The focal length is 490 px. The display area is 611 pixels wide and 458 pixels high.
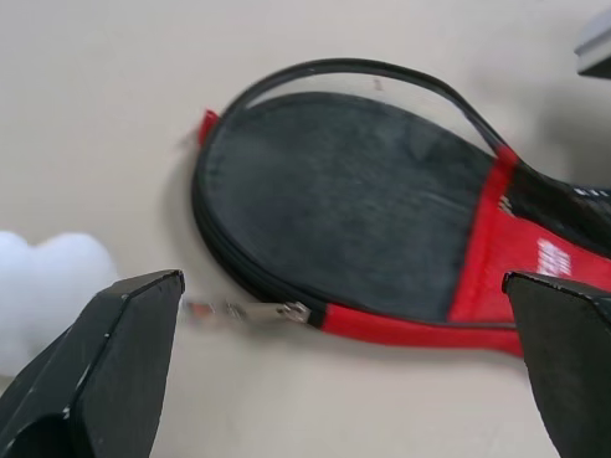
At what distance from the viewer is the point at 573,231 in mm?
270

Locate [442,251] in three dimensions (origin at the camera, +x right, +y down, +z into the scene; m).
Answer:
(0.070, 0.012, 0.251)

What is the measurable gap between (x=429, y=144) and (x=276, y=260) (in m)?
0.126

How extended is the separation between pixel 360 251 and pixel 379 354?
50 mm

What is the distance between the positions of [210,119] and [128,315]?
0.707 ft

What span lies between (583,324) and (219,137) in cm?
21.9

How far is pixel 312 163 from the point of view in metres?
0.269

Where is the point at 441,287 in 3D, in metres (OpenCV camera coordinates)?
(0.066, 0.029, 0.237)

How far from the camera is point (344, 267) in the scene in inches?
9.15

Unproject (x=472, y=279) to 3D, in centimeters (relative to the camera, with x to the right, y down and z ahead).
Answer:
(8.3, 2.6, 24.2)

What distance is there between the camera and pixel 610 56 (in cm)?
27.3

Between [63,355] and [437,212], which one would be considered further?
[437,212]

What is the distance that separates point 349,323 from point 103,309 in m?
0.154

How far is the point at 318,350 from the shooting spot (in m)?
0.219

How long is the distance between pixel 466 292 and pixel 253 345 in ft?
0.346

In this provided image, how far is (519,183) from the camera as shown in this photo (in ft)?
0.916

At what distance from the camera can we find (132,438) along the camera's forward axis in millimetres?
72

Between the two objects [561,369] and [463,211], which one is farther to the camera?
[463,211]

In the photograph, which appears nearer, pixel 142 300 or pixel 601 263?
pixel 142 300

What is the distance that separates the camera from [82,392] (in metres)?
0.060

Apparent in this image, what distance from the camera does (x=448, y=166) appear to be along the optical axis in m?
0.284
